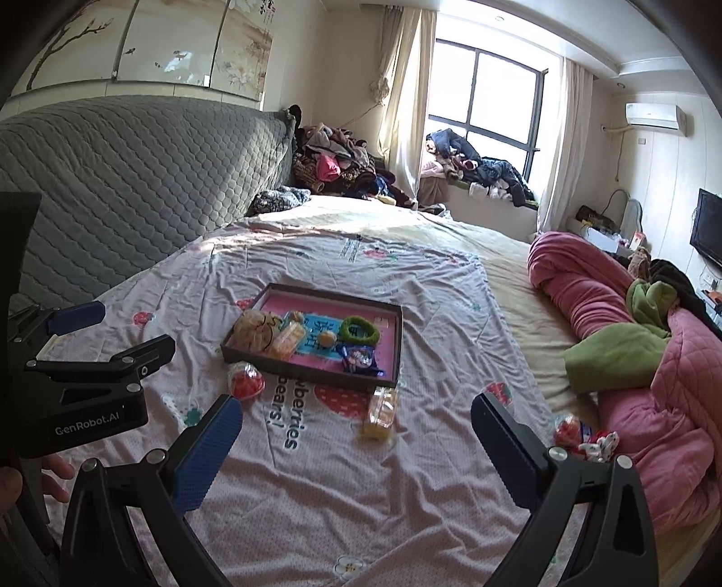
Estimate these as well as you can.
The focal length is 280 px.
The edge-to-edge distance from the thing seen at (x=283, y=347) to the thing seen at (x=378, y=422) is 6.0 inches.
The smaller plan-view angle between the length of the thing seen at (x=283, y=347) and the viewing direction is 16 degrees.
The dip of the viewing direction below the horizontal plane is 29 degrees.
